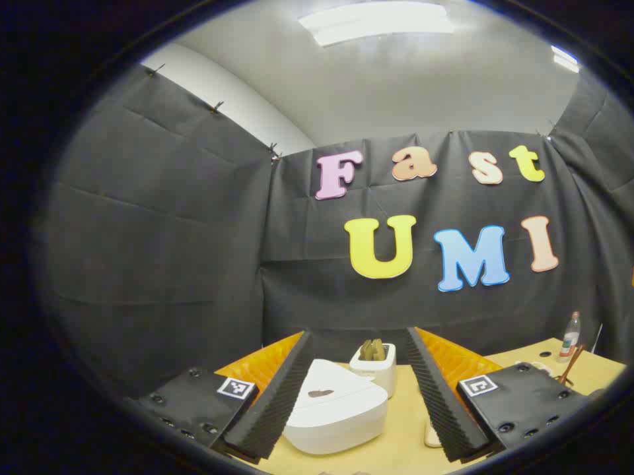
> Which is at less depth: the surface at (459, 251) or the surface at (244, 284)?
the surface at (459, 251)
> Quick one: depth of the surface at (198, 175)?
92.0 centimeters
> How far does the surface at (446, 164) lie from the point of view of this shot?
91.9 centimeters
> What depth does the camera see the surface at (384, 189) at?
104.2 centimeters
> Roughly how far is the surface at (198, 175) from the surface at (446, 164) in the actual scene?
130.4 centimeters
